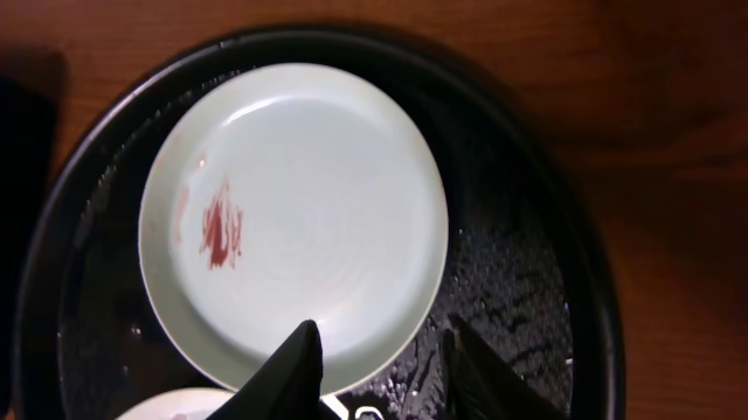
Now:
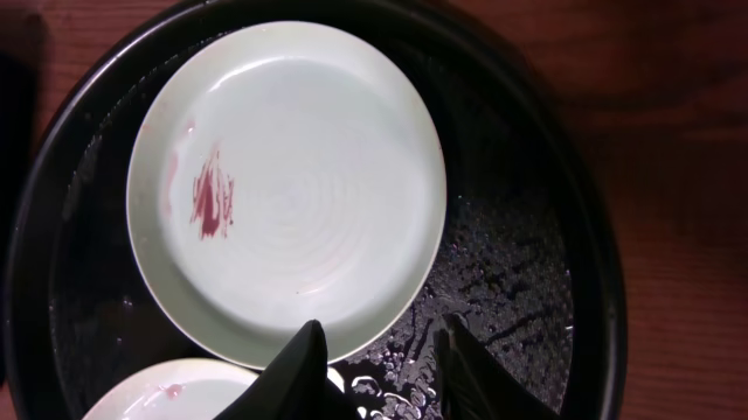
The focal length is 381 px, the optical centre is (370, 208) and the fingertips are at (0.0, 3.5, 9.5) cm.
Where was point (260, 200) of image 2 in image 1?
[267, 232]
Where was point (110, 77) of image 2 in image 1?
[127, 112]
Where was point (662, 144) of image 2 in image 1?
[654, 182]
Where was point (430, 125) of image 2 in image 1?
[432, 163]
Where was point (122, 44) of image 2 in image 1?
[139, 82]
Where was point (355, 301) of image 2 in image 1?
[359, 332]
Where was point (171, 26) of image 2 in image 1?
[187, 66]
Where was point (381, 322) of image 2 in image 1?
[385, 353]
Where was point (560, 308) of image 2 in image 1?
[559, 342]
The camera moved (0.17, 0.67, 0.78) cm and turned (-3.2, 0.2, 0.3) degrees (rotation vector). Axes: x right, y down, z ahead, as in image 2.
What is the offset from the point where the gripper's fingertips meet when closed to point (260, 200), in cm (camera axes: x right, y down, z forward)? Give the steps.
Same point in image 1: (267, 232)
Lens distortion: small, but the shift is too small to rely on once the turn is undone
Depth ~ 22.0 cm
Right of the camera = (x - centre x) * depth / focal length = (260 - 370) * 22.0 / 381 = -6.4 cm
Down from the camera = (y - centre y) * depth / focal length = (200 - 208) * 22.0 / 381 = -0.5 cm
Offset = (right, down, depth) - fingertips = (-6.4, -0.5, 22.0) - (0.0, 3.5, 9.5) = (-6.4, -4.0, 12.5) cm
Would closing now pinch that exact spot? no
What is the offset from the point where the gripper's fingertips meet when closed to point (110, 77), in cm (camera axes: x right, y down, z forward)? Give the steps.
Same point in image 1: (127, 112)
Lens distortion: small, but the shift is too small to rely on once the turn is undone
Depth ~ 22.7 cm
Right of the camera ~ -15.7 cm
Down from the camera ~ -7.9 cm
Offset = (right, down, depth) - fingertips = (-15.7, -7.9, 22.7) - (0.0, 3.5, 9.5) = (-15.7, -11.4, 13.2) cm
Would closing now pinch that exact spot? no
